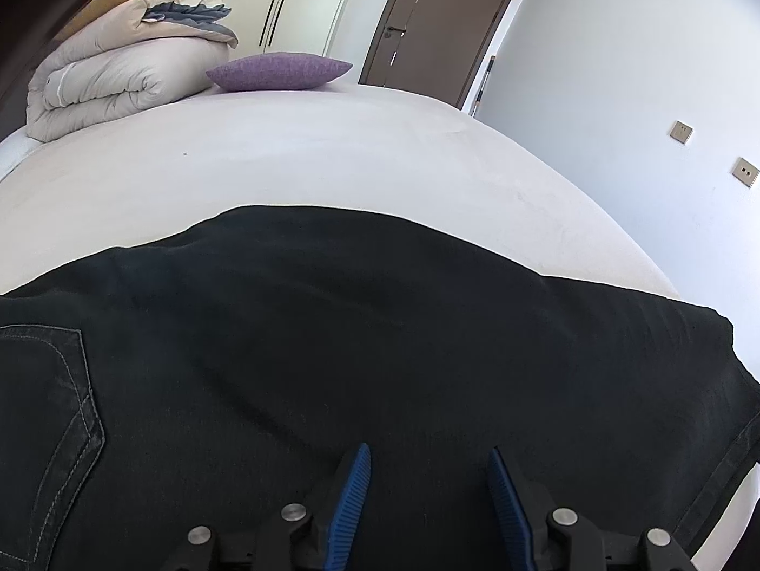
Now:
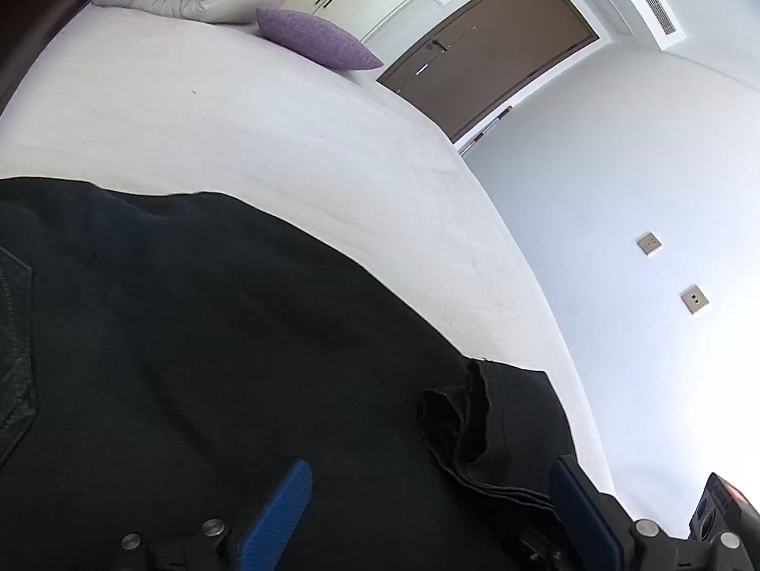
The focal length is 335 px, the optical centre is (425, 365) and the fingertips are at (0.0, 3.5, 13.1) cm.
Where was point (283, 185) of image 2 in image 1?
[300, 186]
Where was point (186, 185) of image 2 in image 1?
[206, 216]
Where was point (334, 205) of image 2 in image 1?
[356, 186]
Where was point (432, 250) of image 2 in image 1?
[471, 197]
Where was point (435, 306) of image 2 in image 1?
[495, 240]
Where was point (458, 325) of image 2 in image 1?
[525, 252]
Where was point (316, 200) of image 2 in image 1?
[338, 187]
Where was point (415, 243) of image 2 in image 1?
[451, 195]
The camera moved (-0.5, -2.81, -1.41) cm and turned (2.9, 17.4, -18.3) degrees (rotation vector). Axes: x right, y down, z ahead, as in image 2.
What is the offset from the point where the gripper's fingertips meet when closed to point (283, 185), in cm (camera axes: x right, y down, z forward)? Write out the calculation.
Match in image 1: (300, 186)
Lens distortion: too large to triangulate
Estimated depth: about 22.6 cm
Right of the camera: about -11.6 cm
Down from the camera: about -14.7 cm
From the fingertips = (right, down, depth) - fingertips = (-11.6, -14.7, 22.6) - (0.0, 3.5, 13.1) = (-11.6, -18.2, 9.5) cm
Would closing now pinch that exact spot? no
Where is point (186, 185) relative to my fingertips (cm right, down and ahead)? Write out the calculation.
Match in image 1: (206, 216)
Lens distortion: too large to triangulate
Estimated depth: about 15.5 cm
Right of the camera: about -15.9 cm
Down from the camera: about -12.0 cm
From the fingertips = (right, down, depth) - fingertips = (-15.9, -12.0, 15.5) - (0.0, 3.5, 13.1) = (-15.9, -15.5, 2.4) cm
Would closing now pinch that exact spot? no
